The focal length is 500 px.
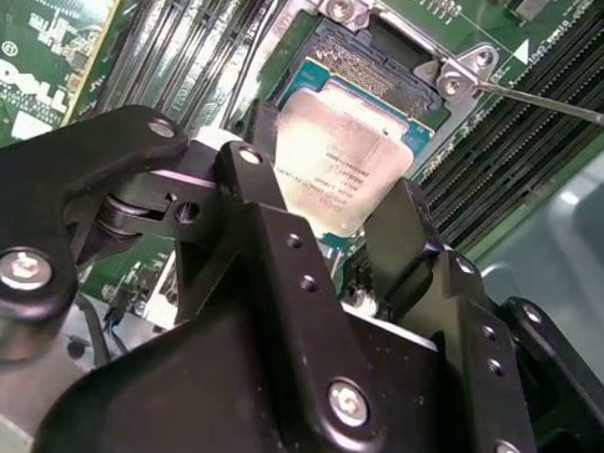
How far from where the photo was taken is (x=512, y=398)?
0.276ft

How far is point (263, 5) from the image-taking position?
156 millimetres

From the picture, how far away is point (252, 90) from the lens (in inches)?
6.82

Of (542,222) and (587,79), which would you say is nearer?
(587,79)

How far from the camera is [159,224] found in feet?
0.35

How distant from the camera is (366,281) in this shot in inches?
8.69

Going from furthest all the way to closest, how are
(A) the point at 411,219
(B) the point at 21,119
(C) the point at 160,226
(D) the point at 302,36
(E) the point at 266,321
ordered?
1. (B) the point at 21,119
2. (D) the point at 302,36
3. (A) the point at 411,219
4. (C) the point at 160,226
5. (E) the point at 266,321

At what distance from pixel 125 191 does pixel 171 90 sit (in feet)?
0.28

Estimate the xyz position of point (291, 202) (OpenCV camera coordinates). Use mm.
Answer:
(-3, -8, 162)

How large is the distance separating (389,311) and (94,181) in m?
0.08

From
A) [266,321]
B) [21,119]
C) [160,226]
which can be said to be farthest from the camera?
[21,119]

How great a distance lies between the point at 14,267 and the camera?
6.3 cm

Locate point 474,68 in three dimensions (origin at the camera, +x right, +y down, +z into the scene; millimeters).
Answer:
(59, -54, 168)

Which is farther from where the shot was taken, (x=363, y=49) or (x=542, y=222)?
(x=542, y=222)

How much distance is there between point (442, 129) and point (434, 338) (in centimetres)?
10.2

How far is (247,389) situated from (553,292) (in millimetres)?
152

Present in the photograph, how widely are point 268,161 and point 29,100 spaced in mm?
117

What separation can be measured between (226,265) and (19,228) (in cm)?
3.8

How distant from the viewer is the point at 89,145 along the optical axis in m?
0.09

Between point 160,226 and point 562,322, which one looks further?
point 562,322

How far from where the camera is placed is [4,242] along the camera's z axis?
0.07 meters

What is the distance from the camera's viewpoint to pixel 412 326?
11.7 centimetres

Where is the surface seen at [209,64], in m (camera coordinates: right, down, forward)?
(-0.032, -0.056, 0.167)
